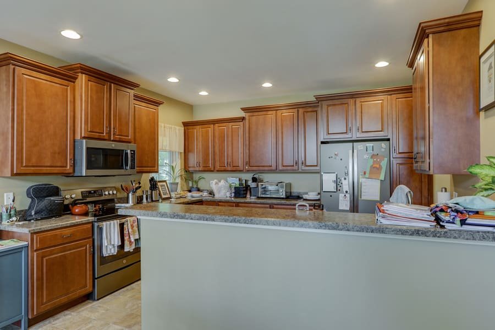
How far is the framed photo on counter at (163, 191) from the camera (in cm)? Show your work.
Edge pixels: (161, 180), (166, 199)
Actual size ≈ 32.1 cm
Apparent size = sqrt((166 - 161)^2 + (199 - 180)^2) = 20 px
Focal length ≈ 280 px
Depth = focal length * actual size / apparent size = 280 * 32.1 / 20 = 449.4 cm
